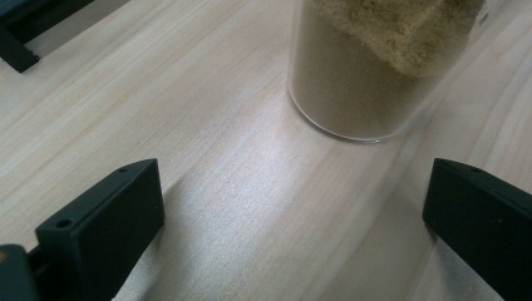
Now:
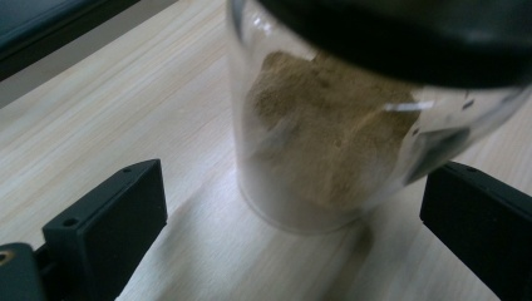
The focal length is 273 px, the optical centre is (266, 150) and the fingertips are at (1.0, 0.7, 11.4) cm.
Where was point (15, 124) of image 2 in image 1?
[66, 65]
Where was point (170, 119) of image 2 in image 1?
[214, 51]
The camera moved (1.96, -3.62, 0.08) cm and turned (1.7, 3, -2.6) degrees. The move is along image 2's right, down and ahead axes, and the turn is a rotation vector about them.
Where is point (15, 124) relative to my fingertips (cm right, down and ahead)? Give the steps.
Match in image 1: (66, 65)
Lens distortion: small
With the camera's turn undone = (66, 65) rotated by (-1.7, -3, 2.6) degrees = (49, 61)
Parallax in y = 61 − 124 = -63 px
Pixels from centre = 61 − 150 = -89 px
Depth = (focal length × move down − pixels from centre × move ahead) ÷ parallax = (273 × (-3.62) − (-89) × 0.08) ÷ (-63) = (-988.26 − (-7.12)) ÷ (-63) = -981.14 ÷ (-63) = 15.6 cm
Right of the camera ≈ -14.5 cm
Down from the camera ≈ -1.5 cm
From the fingertips = (right, down, depth) − fingertips = (-14.5, -1.5, 15.6) − (1.0, 0.7, 11.4) = (-15.5, -2.2, 4.2) cm
If I closed now, would that point be between the fingertips? no
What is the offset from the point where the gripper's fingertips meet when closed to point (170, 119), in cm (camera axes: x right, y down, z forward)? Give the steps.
Match in image 1: (214, 51)
Lens distortion: small
With the camera's turn undone = (214, 51) rotated by (-1.7, -3, 2.6) degrees = (204, 56)
Parallax in y = 56 − 119 = -63 px
Pixels from centre = 56 − 150 = -94 px
Depth = (focal length × move down − pixels from centre × move ahead) ÷ parallax = (273 × (-3.62) − (-94) × 0.08) ÷ (-63) = (-988.26 − (-7.52)) ÷ (-63) = -980.74 ÷ (-63) = 15.6 cm
Right of the camera = (x − centre x) × depth ÷ focal length = (170 − 266) × 15.6 ÷ 273 = -5.5 cm
Down from the camera = (y − centre y) × depth ÷ focal length = (119 − 150) × 15.6 ÷ 273 = -1.8 cm
From the fingertips = (right, down, depth) − fingertips = (-5.5, -1.8, 15.6) − (1.0, 0.7, 11.4) = (-6.5, -2.5, 4.2) cm
If I closed now, would that point be between the fingertips? no
